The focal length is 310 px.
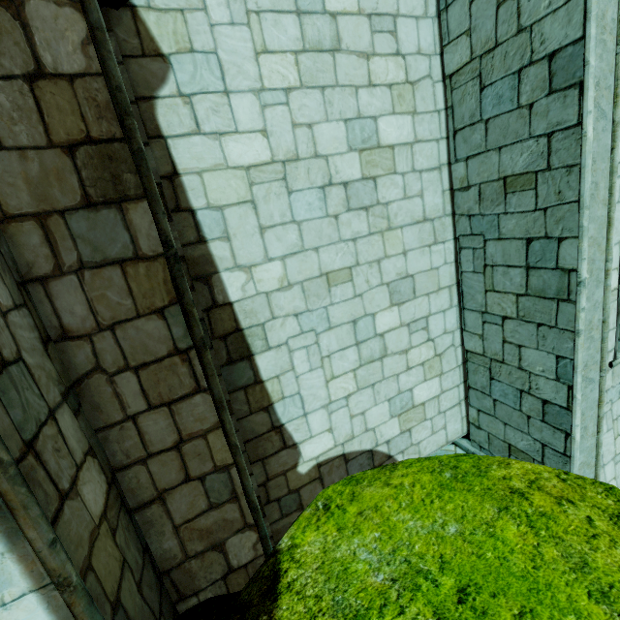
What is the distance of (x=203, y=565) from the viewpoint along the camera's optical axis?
9.78 ft

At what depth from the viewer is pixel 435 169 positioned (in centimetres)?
412

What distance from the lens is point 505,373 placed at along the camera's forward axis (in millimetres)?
4223

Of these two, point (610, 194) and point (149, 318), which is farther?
point (610, 194)

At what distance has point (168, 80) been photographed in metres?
2.79

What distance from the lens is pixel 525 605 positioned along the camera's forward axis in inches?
36.5

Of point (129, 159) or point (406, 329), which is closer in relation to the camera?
point (129, 159)

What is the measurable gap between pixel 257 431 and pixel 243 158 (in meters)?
3.07

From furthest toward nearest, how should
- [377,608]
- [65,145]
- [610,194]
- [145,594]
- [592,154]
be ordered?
1. [610,194]
2. [592,154]
3. [145,594]
4. [65,145]
5. [377,608]

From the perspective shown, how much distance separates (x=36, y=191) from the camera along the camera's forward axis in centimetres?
203

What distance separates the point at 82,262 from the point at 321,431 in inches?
128

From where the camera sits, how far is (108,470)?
243cm

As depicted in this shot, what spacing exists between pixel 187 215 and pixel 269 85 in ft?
5.12

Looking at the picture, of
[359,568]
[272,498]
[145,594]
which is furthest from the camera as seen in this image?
[272,498]

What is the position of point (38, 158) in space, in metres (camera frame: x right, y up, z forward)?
(-1.76, 0.98, 2.00)

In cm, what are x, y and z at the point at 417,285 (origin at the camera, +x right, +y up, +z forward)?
(149, 34, 432)

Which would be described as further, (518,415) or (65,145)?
(518,415)

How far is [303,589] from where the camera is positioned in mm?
1135

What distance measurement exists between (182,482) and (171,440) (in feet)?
1.44

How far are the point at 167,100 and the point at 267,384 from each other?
3023 millimetres

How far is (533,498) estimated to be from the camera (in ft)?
4.12

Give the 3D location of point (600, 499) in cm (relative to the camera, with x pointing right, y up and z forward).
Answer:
(114, -75, 122)

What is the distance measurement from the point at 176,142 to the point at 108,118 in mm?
830
